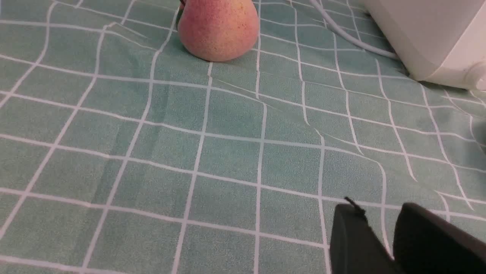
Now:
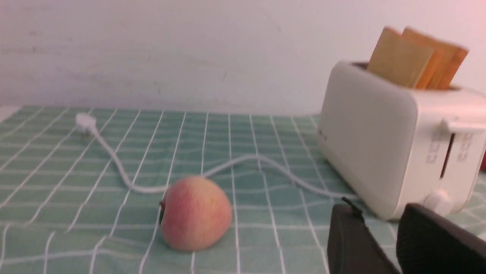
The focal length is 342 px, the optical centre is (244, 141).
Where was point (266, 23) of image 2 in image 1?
out of view
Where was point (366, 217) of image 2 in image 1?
[398, 75]
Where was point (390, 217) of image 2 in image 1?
[425, 78]
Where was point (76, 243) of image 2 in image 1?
[82, 17]
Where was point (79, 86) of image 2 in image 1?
out of view
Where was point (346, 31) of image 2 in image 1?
out of view
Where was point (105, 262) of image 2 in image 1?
[115, 43]
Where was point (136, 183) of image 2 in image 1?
out of view
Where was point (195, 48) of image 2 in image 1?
out of view
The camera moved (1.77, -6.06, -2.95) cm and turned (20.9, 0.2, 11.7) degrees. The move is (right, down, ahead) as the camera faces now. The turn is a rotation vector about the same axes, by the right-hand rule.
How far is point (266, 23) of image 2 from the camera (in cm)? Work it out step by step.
Same point in image 1: out of view, so can't triangulate
Depth: about 71.2 cm
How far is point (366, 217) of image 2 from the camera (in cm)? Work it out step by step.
Same point in image 1: (398, 75)
Lens distortion: small
With the camera's turn undone = (398, 75) rotated by (-20.9, -0.2, -11.7) degrees = (390, 171)
Shift in y = 171 - 217 = -46 px
Pixels from centre = 171 - 141 = 30 px
Depth = (focal length * move down - pixels from centre * move ahead) / shift = (342 * (-6.06) - 30 * (-2.95)) / (-46) = (-2072.52 - (-88.5)) / (-46) = -1984.02 / (-46) = 43.1 cm
